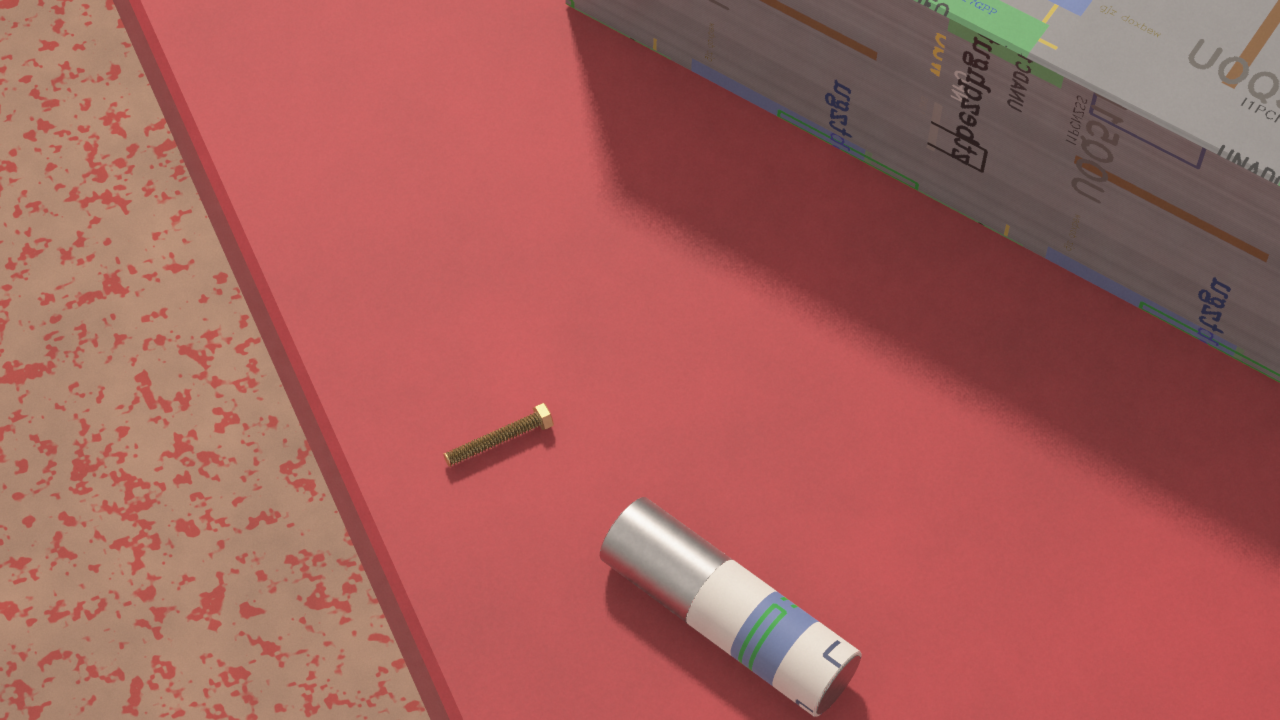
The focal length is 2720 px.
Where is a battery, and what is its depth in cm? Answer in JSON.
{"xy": [730, 606], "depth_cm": 48.8}
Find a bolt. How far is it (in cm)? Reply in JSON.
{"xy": [501, 435], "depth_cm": 51.8}
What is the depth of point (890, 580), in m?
0.51
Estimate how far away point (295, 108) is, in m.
0.56
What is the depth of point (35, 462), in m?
1.58
